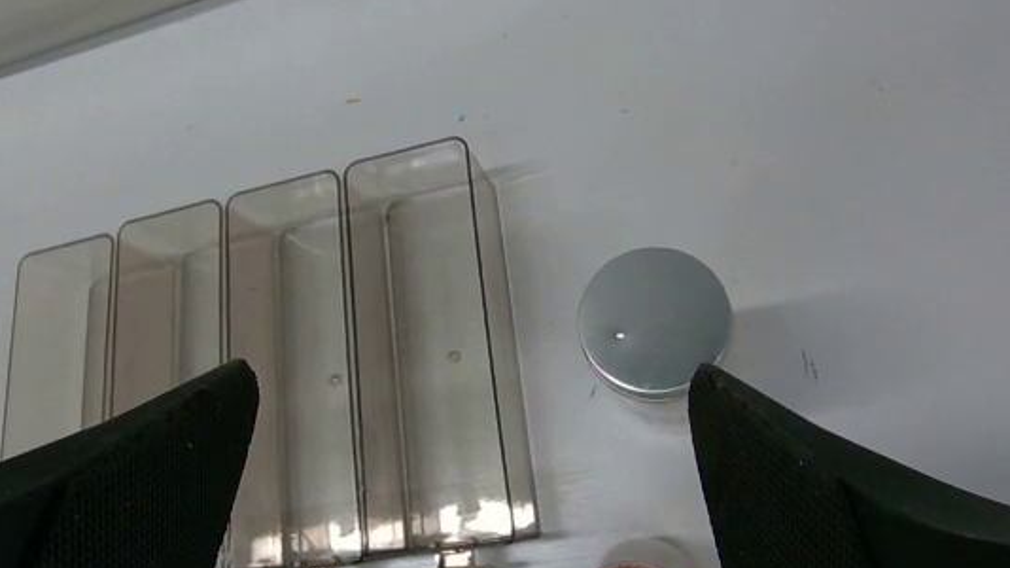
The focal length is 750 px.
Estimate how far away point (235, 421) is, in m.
0.138
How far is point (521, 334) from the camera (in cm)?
44.9
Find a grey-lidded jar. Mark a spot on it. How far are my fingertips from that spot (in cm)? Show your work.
Where the fingertips would meet: at (469, 378), depth ≈ 14.9 cm
Grey-lidded jar: at (657, 315), depth ≈ 28.0 cm
Forward = object depth - fingertip depth = 28.0 - 14.9 = 13.1 cm
Right of the fingertips ≈ 6.5 cm
Down from the fingertips ≈ -0.7 cm
Straight-line distance = sqrt(forward^2 + right^2 + down^2) = sqrt(13.1^2 + 6.5^2 + (-0.7)^2) = 14.6 cm
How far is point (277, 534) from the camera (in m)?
0.454
